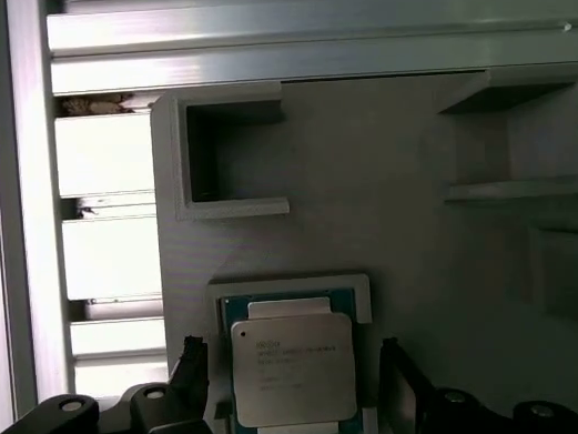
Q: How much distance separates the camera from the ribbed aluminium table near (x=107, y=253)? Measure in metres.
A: 0.168 m from the camera.
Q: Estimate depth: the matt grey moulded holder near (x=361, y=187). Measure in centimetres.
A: Its depth is about 16.6 cm.
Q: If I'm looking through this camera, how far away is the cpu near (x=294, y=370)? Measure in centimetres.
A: The depth is 15.2 cm.
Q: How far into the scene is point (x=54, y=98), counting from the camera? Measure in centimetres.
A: Close to 16.7 cm.
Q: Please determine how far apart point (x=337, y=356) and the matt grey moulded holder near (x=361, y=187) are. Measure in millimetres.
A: About 62 mm, straight-line.
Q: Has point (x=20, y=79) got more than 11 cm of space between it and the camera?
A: yes
